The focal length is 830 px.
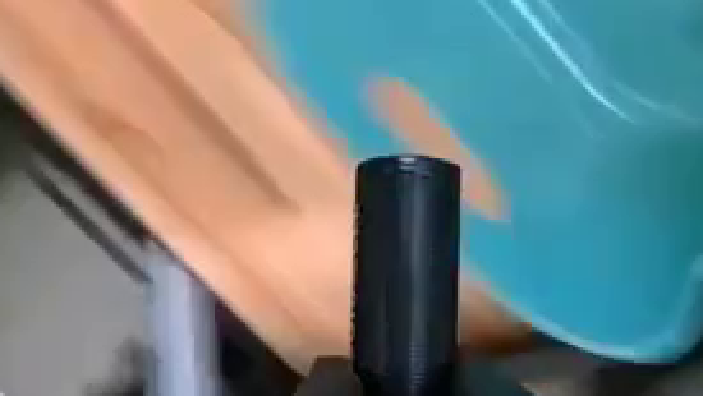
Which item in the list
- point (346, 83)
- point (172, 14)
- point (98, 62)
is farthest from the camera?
point (98, 62)

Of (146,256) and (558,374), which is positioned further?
(146,256)

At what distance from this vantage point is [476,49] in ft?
0.763

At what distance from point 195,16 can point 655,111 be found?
0.542 feet

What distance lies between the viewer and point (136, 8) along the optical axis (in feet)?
1.045

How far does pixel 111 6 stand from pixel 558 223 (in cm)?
19.7

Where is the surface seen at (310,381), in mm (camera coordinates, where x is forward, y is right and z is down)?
(96, -5, 22)

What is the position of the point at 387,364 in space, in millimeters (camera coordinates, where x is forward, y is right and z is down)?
(95, 4, 19)

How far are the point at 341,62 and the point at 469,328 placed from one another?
0.609 ft

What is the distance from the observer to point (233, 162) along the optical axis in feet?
1.162

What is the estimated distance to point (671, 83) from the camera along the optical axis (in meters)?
0.238

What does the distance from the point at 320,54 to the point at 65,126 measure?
227 millimetres

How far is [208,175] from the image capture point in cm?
36.7

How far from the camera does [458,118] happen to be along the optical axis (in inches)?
8.81

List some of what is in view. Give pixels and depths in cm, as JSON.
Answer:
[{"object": "dark battery", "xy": [407, 341], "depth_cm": 9.5}]

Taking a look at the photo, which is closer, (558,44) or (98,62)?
(558,44)

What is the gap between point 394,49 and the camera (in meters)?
0.215

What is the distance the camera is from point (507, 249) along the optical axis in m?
0.215
